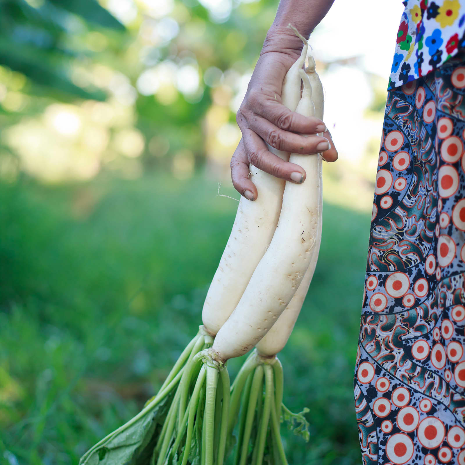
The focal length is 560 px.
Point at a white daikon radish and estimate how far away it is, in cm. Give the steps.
Position in the image: (298, 299)
Edges: (277, 352), (312, 57)
Apparent size = sqrt((312 - 277)**2 + (352 - 57)**2) = 297 px
True size ~ 29.0 cm
Depth = focal length * true size / apparent size = 560 * 29.0 / 297 = 54.7 cm
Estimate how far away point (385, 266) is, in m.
0.464
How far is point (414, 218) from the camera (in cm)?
45.5
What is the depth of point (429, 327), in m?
0.446
